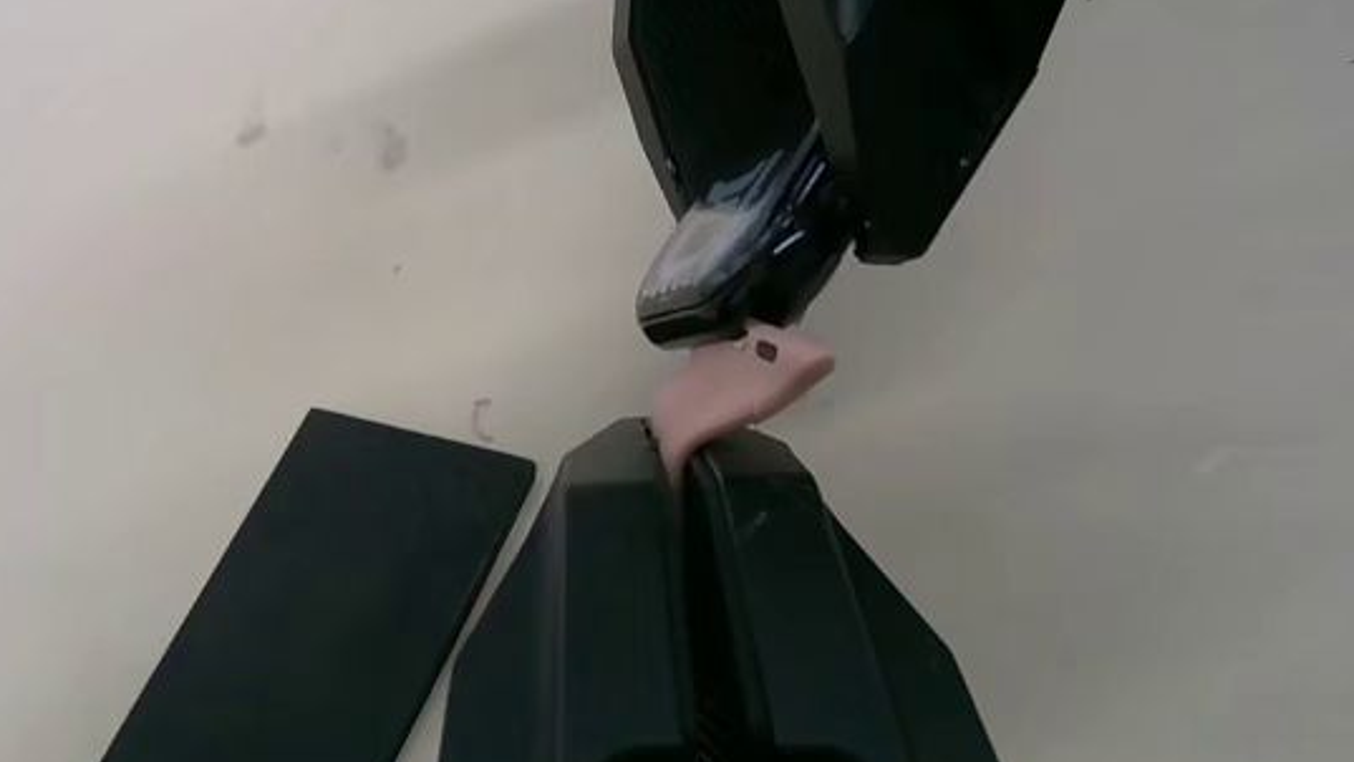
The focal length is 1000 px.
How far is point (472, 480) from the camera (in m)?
0.19
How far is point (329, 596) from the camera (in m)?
0.18
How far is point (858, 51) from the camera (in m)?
0.08
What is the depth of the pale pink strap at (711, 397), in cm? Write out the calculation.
Physical span ≈ 1.6 cm
Edge pixels: (655, 435), (802, 337)
Apparent span = √((802 - 655)² + (435 - 337)²) = 177 px
Depth = focal length · physical span / apparent span = 1000 · 1.6 / 177 = 9.0 cm
